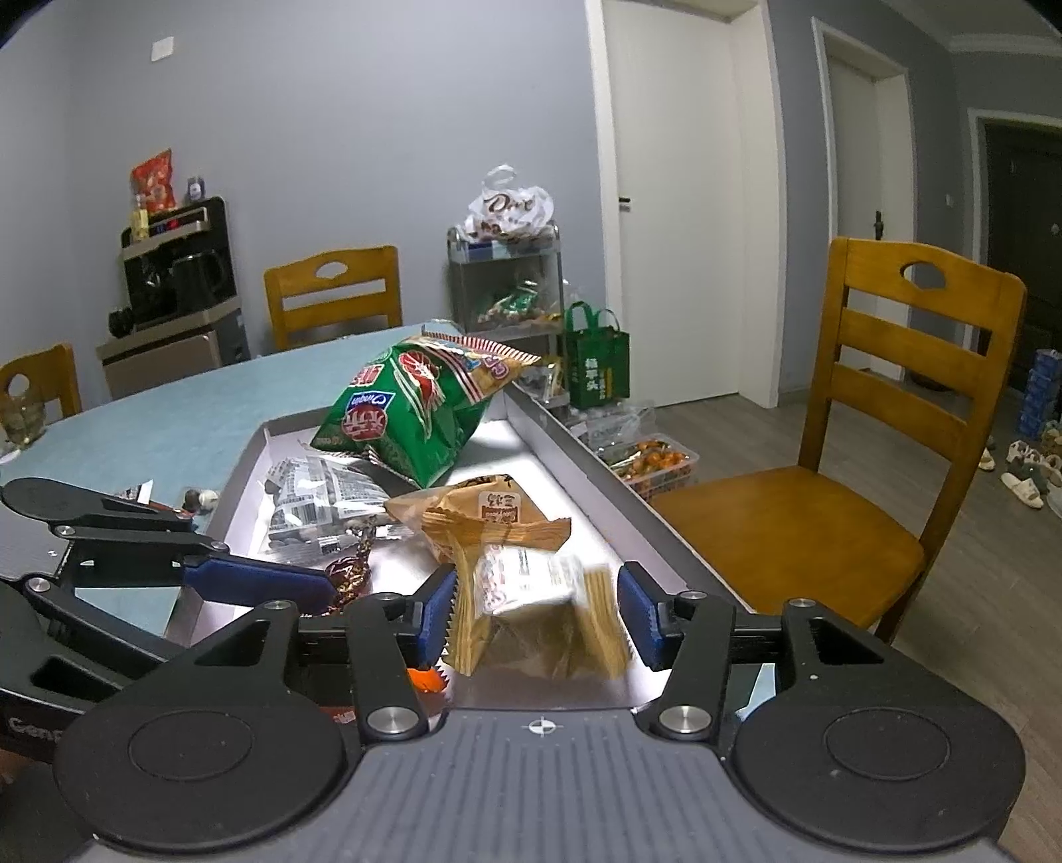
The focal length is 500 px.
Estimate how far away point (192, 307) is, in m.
1.195
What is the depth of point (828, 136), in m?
1.732
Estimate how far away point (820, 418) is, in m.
0.886
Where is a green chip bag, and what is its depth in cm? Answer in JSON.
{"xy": [415, 405], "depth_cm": 27.0}
